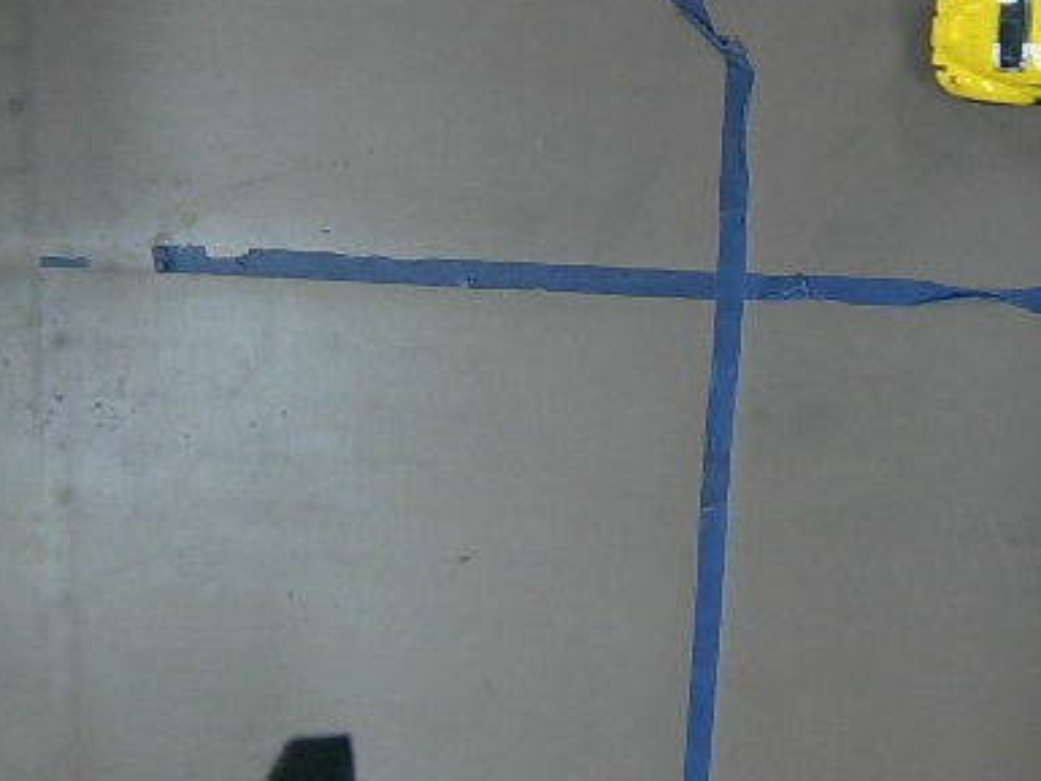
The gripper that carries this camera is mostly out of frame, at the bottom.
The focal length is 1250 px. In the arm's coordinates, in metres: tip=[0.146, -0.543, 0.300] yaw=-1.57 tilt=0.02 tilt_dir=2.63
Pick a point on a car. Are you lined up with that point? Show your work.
Car: at (1026, 33)
Going straight down, the gripper lands at: (683, 371)
Gap right in the image: about 0.116 m
Gap up in the image: about 0.118 m
Image right, in the arm's axes = (cos(yaw), sin(yaw)) = (cos(-1.57), sin(-1.57)) = (0.001, -1.000)
Image up, in the arm's axes = (-sin(yaw), cos(yaw)) = (1.000, 0.001)
Move = gap right * image right + gap up * image up = 0.116 * (0.001, -1.000) + 0.118 * (1.000, 0.001) = (0.118, -0.116) m
Goal = tip + move = (0.146, -0.543) + (0.118, -0.116) = (0.264, -0.659) m
Distance to move = sqrt(0.118^2 + (-0.116)^2) = 0.165 m
Lined up (within 0.02 m)? 0.165 >= 0.02, so no
